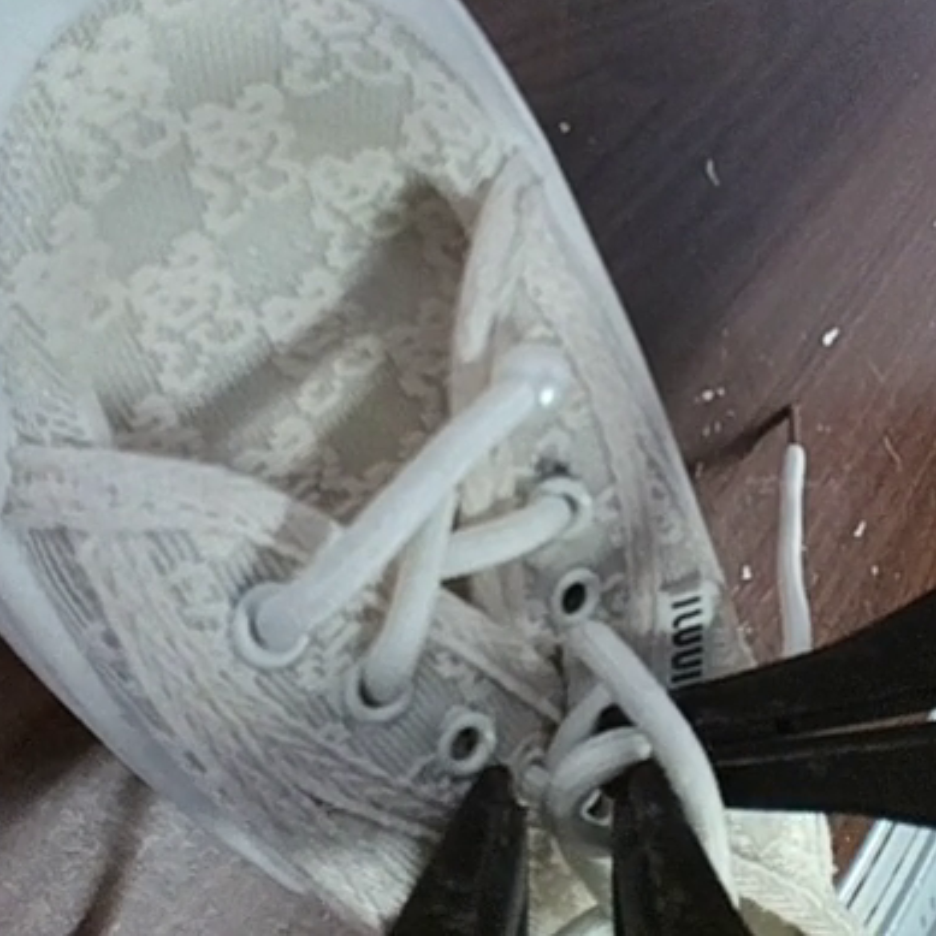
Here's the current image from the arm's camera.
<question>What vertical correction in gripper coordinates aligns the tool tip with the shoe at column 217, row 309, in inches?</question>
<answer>2.3 up</answer>
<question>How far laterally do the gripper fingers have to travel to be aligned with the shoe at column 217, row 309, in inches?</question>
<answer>1.6 to the left</answer>
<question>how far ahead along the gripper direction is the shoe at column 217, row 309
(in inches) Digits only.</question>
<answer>0.7</answer>
